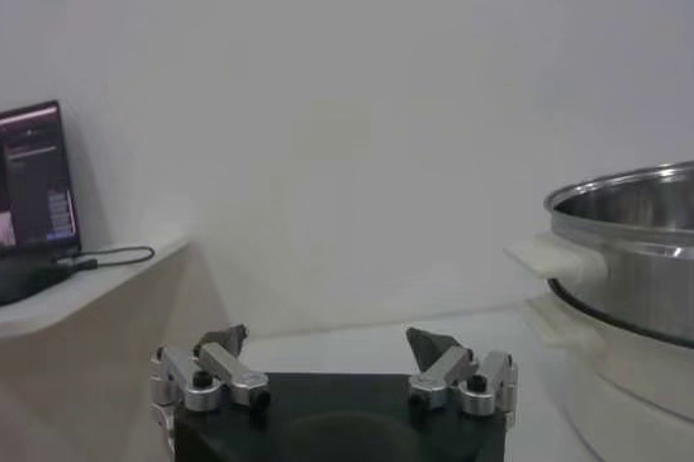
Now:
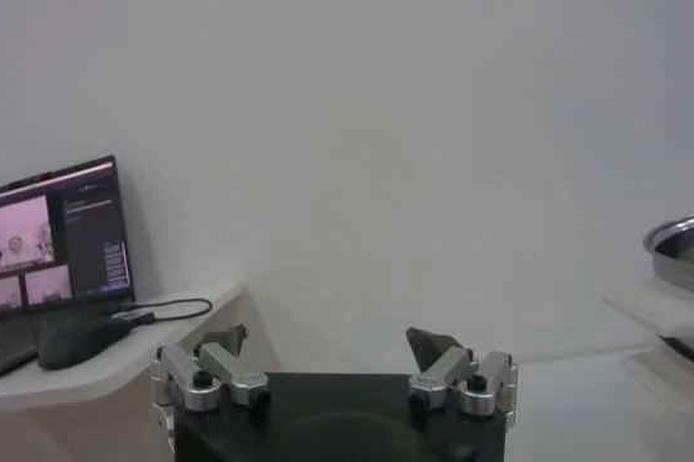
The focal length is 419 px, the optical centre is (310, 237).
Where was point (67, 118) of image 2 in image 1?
[7, 57]
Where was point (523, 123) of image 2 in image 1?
[464, 88]
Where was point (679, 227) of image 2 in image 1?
[578, 190]
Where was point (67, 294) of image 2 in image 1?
[11, 241]
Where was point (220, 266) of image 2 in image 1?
[169, 217]
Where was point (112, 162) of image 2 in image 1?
[55, 107]
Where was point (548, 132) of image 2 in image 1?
[486, 98]
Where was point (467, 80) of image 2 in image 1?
[414, 42]
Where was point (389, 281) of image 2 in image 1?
[331, 236]
